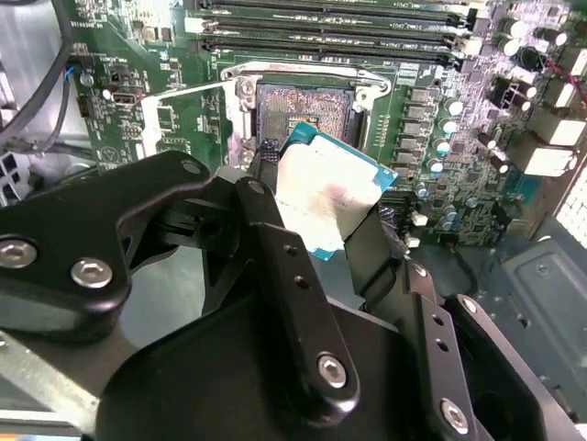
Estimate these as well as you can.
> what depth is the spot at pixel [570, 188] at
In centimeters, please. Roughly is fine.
22 centimeters
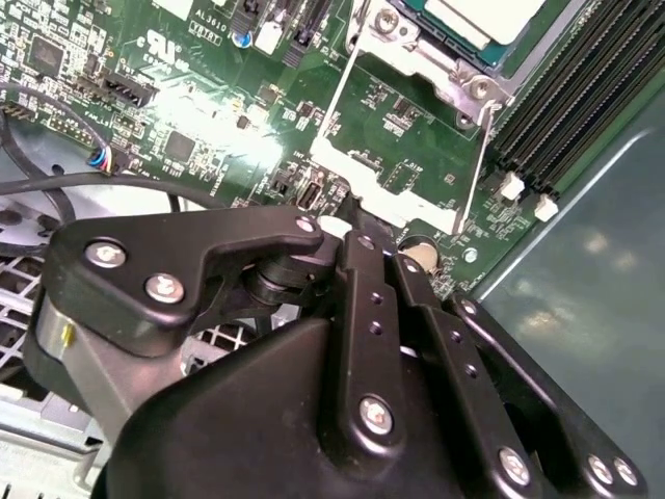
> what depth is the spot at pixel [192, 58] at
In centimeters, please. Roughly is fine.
16 centimeters
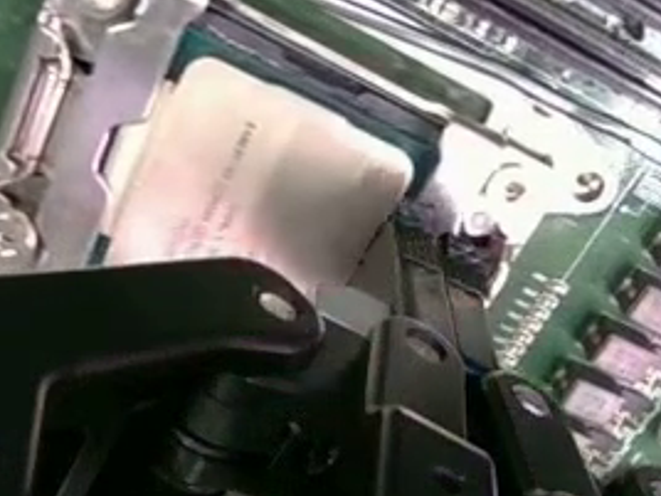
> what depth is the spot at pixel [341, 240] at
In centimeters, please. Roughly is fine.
16 centimeters
